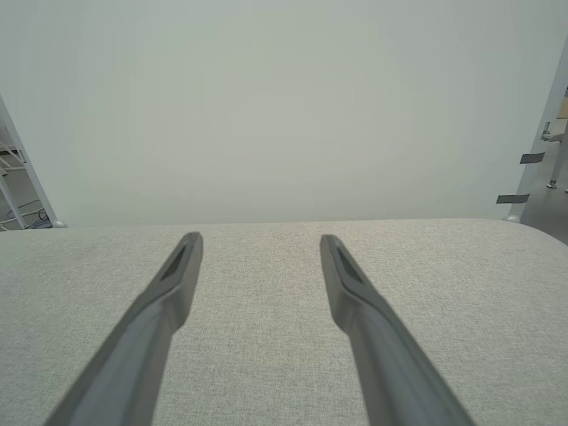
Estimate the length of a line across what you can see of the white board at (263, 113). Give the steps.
Actual span: about 116.9 cm
Edge pixels: (9, 113), (541, 113)
Span in the image = 541 - 9 = 532 px
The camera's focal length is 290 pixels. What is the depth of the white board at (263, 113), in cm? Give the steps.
Distance from the camera = focal length * actual span / span in the image = 290 * 116.9 / 532 = 63.7 cm
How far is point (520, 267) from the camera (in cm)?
33.5
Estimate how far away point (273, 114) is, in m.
0.615
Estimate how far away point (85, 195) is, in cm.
79.6
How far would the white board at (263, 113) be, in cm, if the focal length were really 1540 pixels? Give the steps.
Distance from the camera = focal length * actual span / span in the image = 1540 * 116.9 / 532 = 338.4 cm
